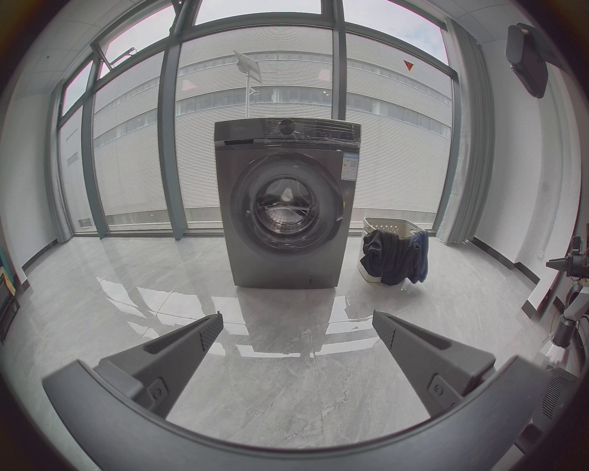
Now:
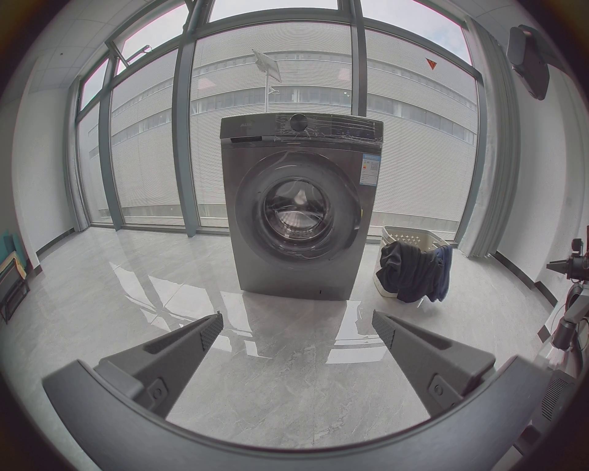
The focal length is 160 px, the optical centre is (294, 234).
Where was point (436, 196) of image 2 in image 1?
[413, 189]
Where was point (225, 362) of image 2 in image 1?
[227, 354]
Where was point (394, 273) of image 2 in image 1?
[376, 258]
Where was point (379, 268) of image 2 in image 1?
[362, 255]
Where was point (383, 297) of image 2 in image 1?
[369, 282]
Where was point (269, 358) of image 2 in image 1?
[269, 345]
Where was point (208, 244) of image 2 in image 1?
[196, 246]
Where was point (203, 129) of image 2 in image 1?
[187, 131]
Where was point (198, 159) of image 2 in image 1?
[183, 162]
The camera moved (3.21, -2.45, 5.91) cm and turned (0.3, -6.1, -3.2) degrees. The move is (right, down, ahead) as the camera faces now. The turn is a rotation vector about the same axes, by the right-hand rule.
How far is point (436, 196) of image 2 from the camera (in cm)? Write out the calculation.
Match in image 1: (413, 189)
Lens distortion: too large to triangulate
Depth ≈ 123.6 cm
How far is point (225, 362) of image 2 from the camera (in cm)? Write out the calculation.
Match in image 1: (227, 354)
Lens distortion: too large to triangulate
Depth ≈ 48.3 cm
